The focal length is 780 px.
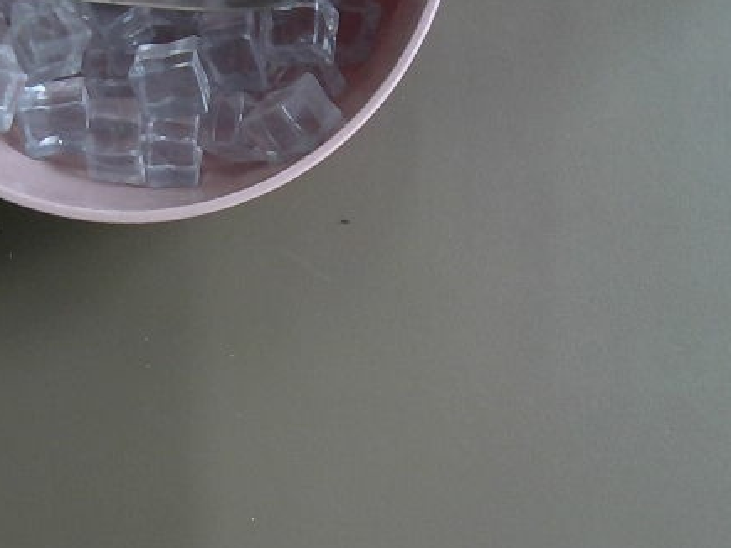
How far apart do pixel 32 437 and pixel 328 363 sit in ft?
0.43

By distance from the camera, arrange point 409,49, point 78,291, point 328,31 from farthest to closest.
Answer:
1. point 78,291
2. point 328,31
3. point 409,49

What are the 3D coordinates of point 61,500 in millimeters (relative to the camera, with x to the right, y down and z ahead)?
(-130, 97, 324)

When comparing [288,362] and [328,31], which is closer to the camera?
[328,31]

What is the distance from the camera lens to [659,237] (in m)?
0.34

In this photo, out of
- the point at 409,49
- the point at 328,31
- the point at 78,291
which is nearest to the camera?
the point at 409,49

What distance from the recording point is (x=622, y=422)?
34.2cm

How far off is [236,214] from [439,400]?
0.12m

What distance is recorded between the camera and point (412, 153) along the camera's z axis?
1.094 feet

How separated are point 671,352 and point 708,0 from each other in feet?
0.49

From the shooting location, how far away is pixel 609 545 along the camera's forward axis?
342mm

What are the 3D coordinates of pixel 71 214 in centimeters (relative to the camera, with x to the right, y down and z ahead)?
(-8.8, -1.8, 22.8)

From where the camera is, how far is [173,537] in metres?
0.33

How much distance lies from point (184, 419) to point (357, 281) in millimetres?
95

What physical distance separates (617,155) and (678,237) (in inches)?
1.73

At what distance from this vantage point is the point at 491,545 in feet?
1.11

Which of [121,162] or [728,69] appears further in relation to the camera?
[728,69]

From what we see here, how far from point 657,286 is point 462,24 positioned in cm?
14.0

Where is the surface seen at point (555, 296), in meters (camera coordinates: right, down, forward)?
(0.081, 0.010, 0.339)

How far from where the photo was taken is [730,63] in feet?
1.13

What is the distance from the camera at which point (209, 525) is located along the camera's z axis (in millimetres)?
329

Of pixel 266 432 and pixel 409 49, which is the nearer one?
pixel 409 49

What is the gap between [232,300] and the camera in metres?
0.33
